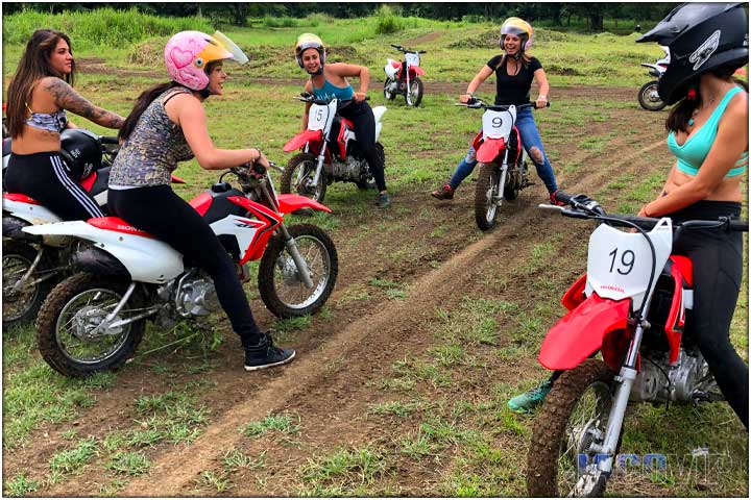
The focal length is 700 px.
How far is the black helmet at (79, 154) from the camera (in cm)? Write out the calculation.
Edges: (78, 128), (78, 180)
Real span ≈ 36.1 cm
Span in pixels = 180 − 128 = 52 px
Distance from the camera = focal length × real span ÷ span in pixels = 700 × 36.1 ÷ 52 = 486.0 cm
